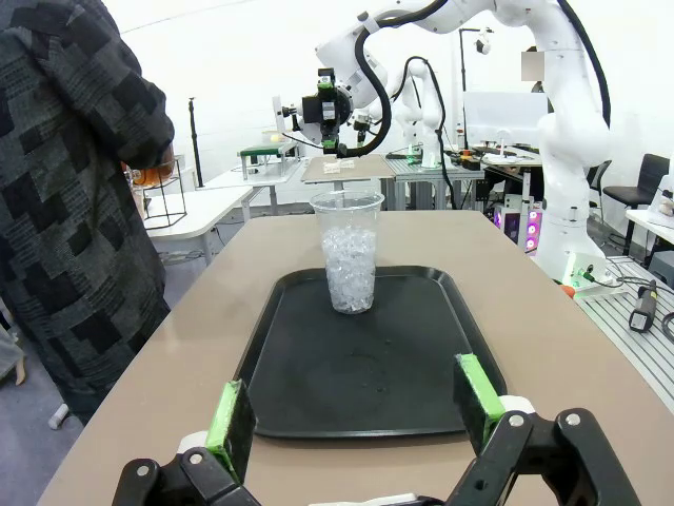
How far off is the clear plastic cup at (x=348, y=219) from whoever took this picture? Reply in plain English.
Close to 16.9 inches.
